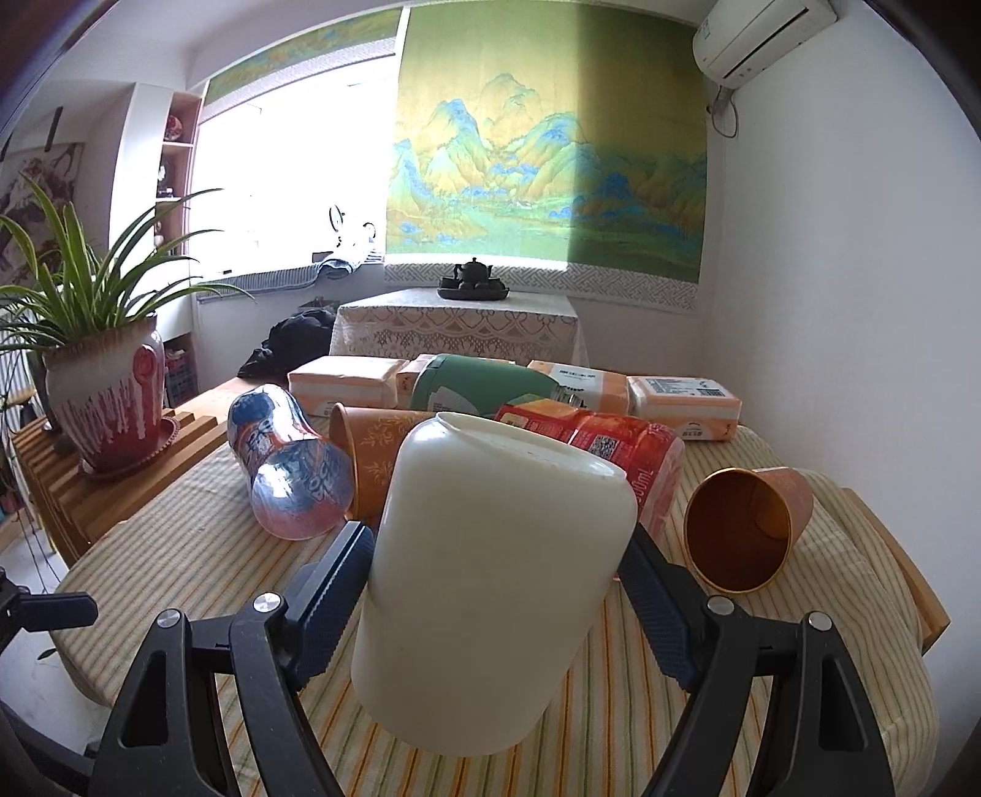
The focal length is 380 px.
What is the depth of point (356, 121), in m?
1.598
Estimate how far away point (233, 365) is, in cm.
196.6
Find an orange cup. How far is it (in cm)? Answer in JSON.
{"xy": [369, 435], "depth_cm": 19.9}
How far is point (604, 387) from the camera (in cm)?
35.7
